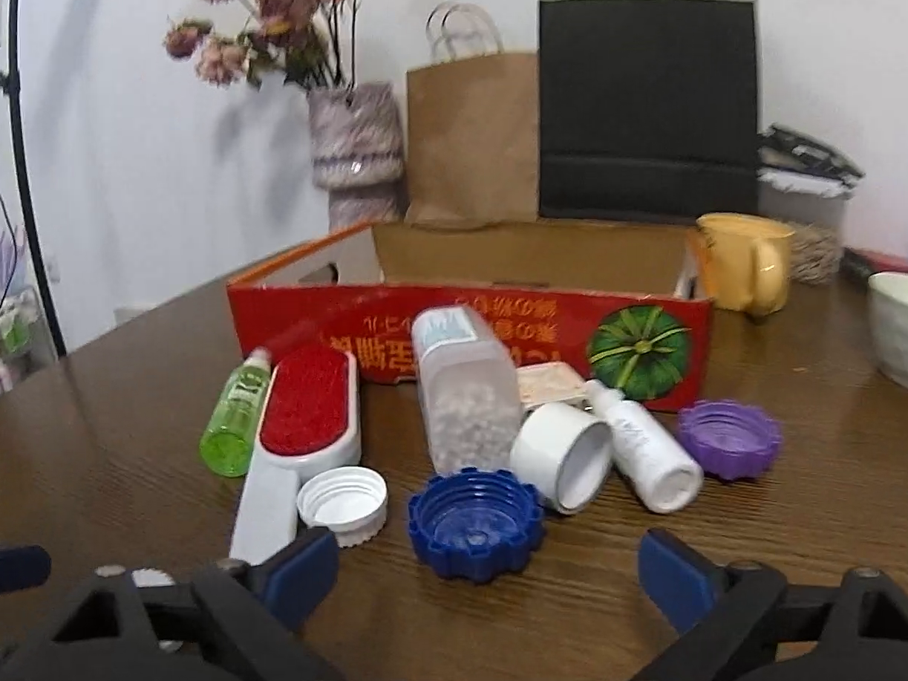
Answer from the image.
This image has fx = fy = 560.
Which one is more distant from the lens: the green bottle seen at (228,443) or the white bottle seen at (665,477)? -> The green bottle.
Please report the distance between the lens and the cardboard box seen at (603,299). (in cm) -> 29.6 centimeters.
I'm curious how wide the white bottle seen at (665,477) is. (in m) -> 0.027 meters.
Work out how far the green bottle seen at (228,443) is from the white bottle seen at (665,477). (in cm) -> 21.8 centimeters.
